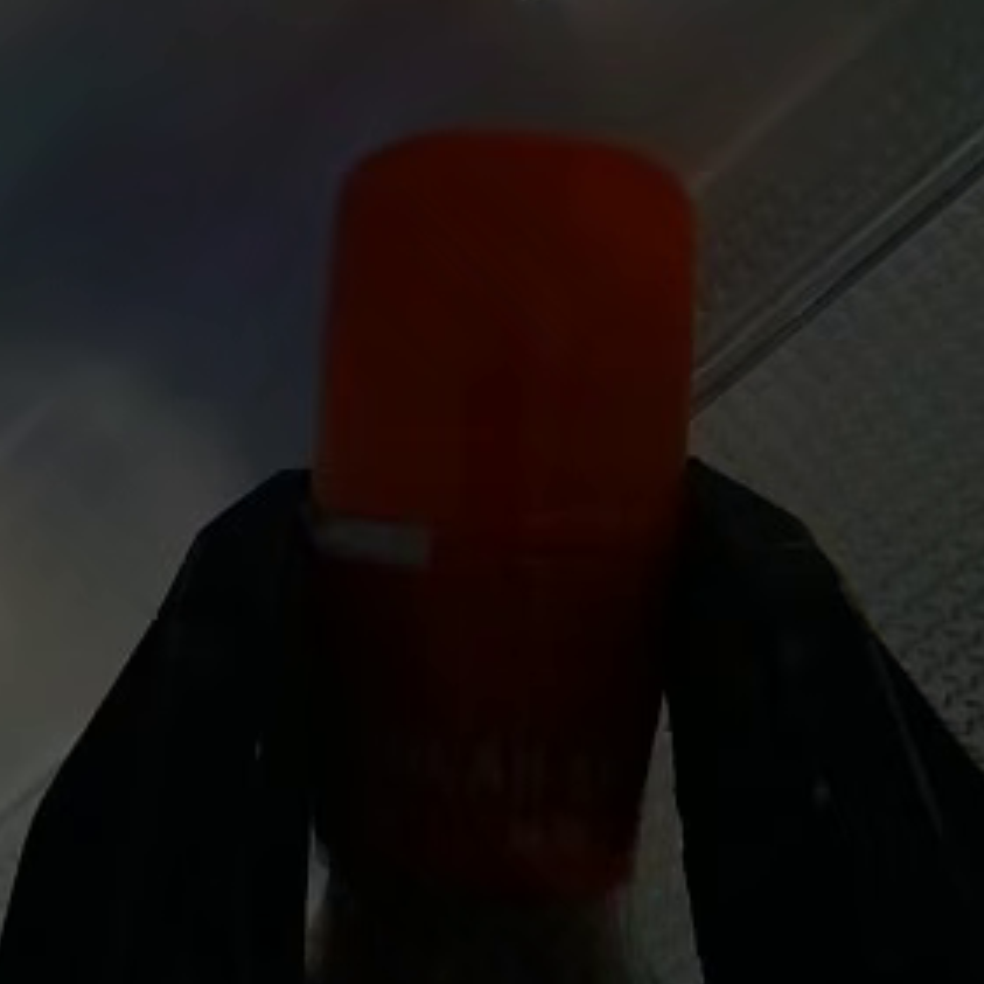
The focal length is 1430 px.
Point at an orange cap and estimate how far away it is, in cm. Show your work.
Position in the image: (509, 306)
Edges: (493, 542), (528, 138)
Span in the image = sqrt((528 - 493)**2 + (542 - 138)**2) = 406 px
Physical span ~ 2.6 cm
Depth = focal length * physical span / span in the image = 1430 * 2.6 / 406 = 9.2 cm
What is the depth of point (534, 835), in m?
0.09
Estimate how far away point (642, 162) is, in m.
0.09
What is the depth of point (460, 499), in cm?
8.7
